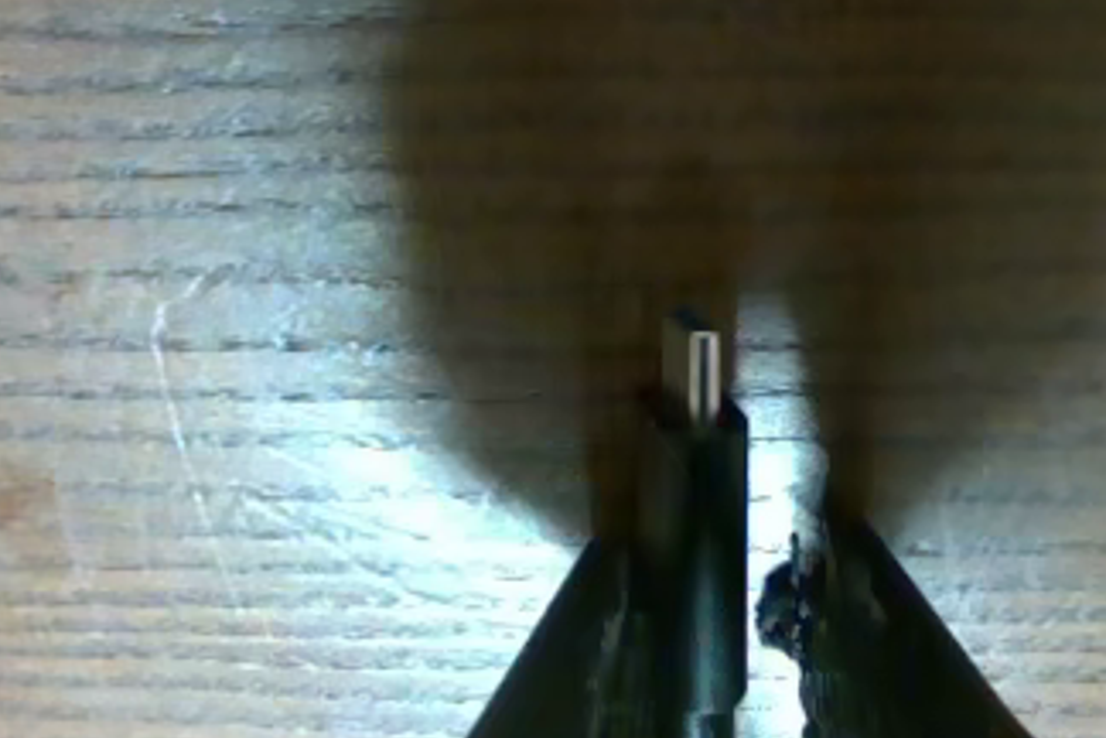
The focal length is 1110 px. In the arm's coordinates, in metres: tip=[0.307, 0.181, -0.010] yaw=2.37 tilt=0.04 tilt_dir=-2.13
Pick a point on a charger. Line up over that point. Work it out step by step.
Charger: pixel (694, 428)
Where the gripper would land: (697, 623)
Error right in the image ≈ 0.000 m
Error up in the image ≈ 0.021 m
Image right, in the arm's axes = (cos(yaw), sin(yaw)) = (cos(2.37), sin(2.37)) = (-0.717, 0.697)
Image up, in the arm's axes = (-sin(yaw), cos(yaw)) = (-0.697, -0.717)
Move = error right × image right + error up × image up = 0.000 × (-0.717, 0.697) + 0.021 × (-0.697, -0.717) = (-0.015, -0.015) m
Goal = tip + move = (0.307, 0.181) + (-0.015, -0.015) = (0.292, 0.166) m
Distance to move = √((-0.015)² + (-0.015)²) = 0.021 m
Already lined up (within 0.02 m)? 0.021 ≥ 0.02, so no
